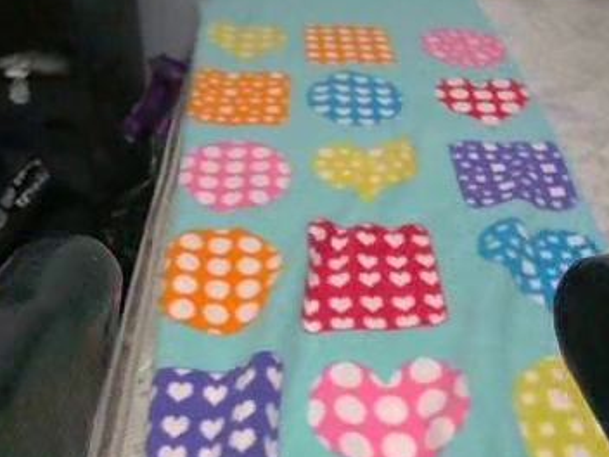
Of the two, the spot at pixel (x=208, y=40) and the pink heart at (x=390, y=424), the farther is the spot at pixel (x=208, y=40).
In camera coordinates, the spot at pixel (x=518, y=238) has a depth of 73cm.
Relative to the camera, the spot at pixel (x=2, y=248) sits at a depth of 109cm.
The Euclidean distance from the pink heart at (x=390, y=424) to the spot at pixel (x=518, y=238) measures 28cm.
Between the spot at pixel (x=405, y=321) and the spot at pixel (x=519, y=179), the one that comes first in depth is the spot at pixel (x=405, y=321).
